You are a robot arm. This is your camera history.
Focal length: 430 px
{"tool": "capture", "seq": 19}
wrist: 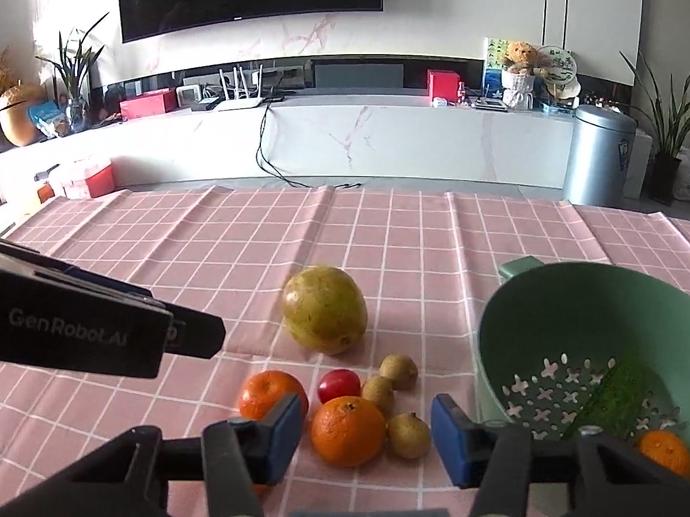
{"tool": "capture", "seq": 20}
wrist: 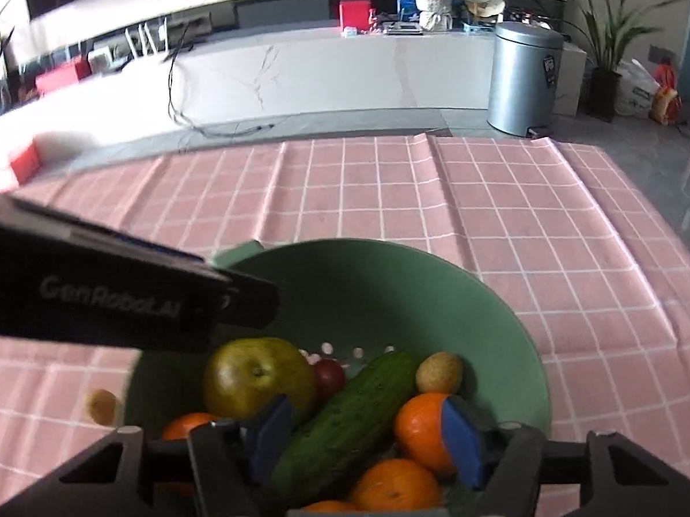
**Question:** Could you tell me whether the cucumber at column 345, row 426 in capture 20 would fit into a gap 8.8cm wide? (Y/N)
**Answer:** Y.

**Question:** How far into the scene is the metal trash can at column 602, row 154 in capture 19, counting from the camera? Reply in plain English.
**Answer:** The metal trash can at column 602, row 154 in capture 19 lies at roughly 132.3cm from the camera.

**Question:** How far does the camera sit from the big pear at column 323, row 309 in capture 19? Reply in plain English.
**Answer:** The camera is separated from the big pear at column 323, row 309 in capture 19 by 29.1cm.

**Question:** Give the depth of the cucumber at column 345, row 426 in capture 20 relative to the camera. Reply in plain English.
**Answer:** The cucumber at column 345, row 426 in capture 20 sits 21.3cm from the camera.

